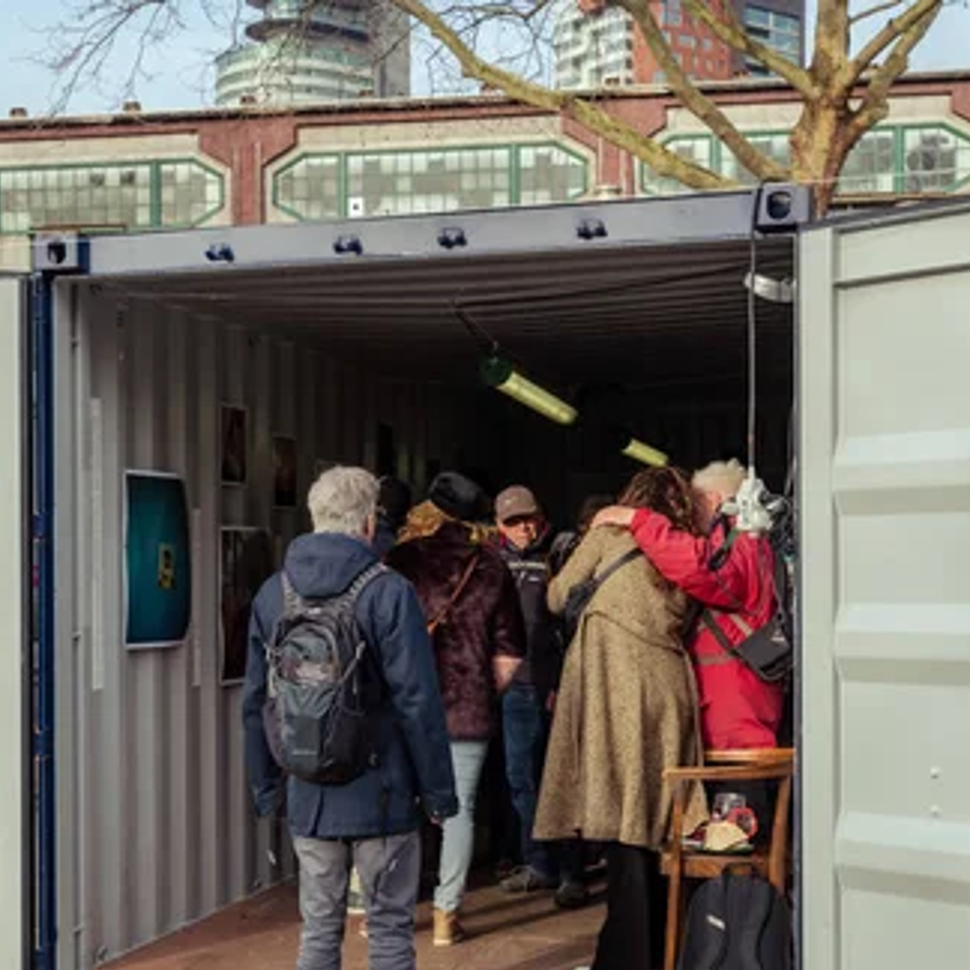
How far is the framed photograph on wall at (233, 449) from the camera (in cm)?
826.2
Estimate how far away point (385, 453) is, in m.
10.51
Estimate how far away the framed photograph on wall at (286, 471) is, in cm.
892.6
